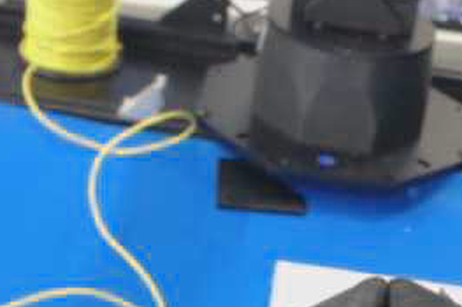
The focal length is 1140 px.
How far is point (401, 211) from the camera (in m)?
0.712
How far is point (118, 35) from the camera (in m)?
0.848
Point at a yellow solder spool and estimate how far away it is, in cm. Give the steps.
Pixel: (72, 6)
Endpoints: (26, 8), (119, 9)
Apparent size = sqrt((119 - 26)^2 + (9 - 8)^2) = 93 px
Actual size ≈ 6.1 cm
Distance = focal length * actual size / apparent size = 1140 * 6.1 / 93 = 74.8 cm
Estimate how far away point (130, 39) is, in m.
0.850
